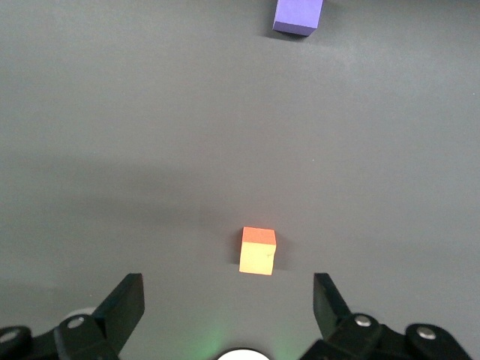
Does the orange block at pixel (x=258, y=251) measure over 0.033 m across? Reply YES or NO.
YES
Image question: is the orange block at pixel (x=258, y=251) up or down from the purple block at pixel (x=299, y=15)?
down
